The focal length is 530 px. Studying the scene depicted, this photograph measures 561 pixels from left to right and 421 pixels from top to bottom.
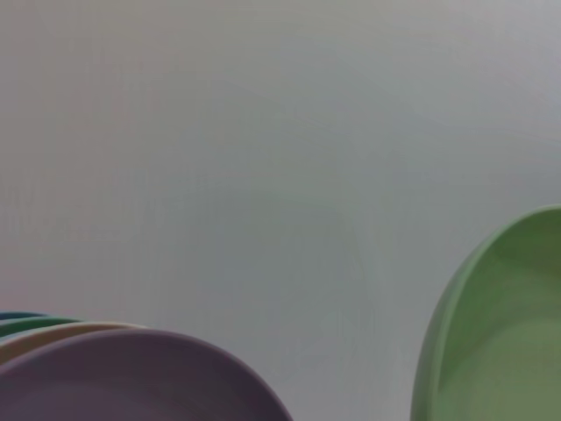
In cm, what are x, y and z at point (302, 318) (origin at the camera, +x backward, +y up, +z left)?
(-45.3, -9.0, -2.4)

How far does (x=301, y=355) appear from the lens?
44.8cm

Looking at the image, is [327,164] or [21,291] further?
[327,164]

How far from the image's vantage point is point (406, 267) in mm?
497

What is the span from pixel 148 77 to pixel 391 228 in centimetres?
25.3

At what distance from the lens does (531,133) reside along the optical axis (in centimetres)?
57.4

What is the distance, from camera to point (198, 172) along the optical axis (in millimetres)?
442

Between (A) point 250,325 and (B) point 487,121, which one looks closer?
(A) point 250,325

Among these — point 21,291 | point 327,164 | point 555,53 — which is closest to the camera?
point 21,291

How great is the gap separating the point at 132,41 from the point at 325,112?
0.583 ft

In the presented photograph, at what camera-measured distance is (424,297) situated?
0.499 meters

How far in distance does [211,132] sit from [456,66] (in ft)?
0.897

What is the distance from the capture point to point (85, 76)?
0.420 metres

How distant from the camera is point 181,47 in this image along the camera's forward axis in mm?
450

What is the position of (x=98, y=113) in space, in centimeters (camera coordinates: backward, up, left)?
(-42.1, 7.8, 13.8)

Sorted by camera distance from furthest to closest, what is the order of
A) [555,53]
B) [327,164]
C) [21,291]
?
[555,53]
[327,164]
[21,291]

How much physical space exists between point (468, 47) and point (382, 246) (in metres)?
0.238

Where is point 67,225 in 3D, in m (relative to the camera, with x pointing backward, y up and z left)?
(-0.400, -0.010, 0.154)

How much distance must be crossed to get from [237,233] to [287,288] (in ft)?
0.211

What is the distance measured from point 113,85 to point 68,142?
58 millimetres

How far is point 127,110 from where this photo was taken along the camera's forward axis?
429 mm

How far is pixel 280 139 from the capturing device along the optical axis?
1.551ft

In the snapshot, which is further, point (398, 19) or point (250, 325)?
point (398, 19)
